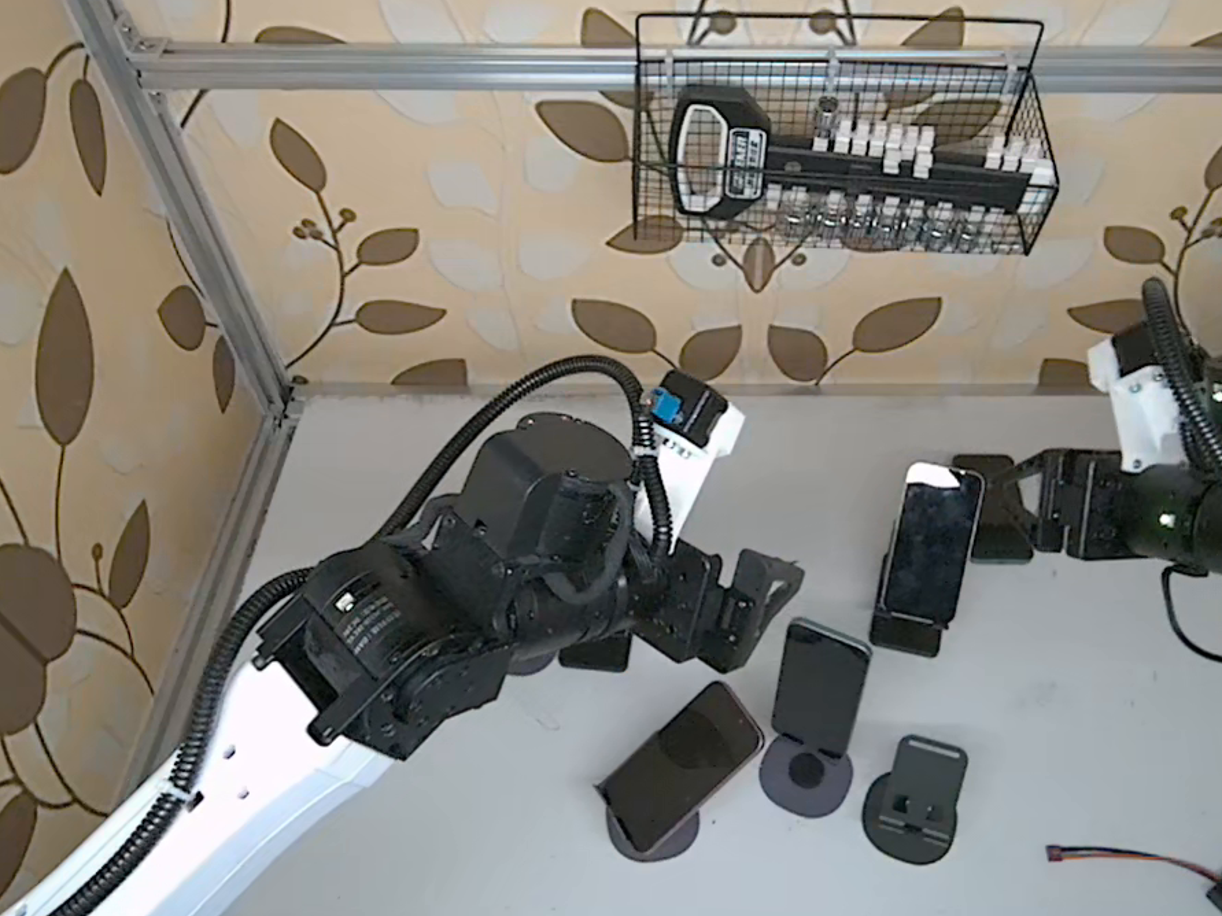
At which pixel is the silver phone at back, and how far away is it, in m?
(925, 579), 0.954 m
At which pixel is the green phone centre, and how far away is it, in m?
(826, 671), 0.797 m
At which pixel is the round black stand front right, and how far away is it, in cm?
(896, 815), 84.5 cm
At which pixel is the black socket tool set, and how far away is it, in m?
(727, 161), 0.863 m
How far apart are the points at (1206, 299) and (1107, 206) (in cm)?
19.6
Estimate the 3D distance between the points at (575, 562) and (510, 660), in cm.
5.3
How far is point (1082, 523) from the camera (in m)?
0.61
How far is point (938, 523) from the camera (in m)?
0.95
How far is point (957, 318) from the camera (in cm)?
118.6
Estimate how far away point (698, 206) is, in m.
0.91
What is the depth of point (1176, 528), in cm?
57.8
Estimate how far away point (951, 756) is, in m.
0.83
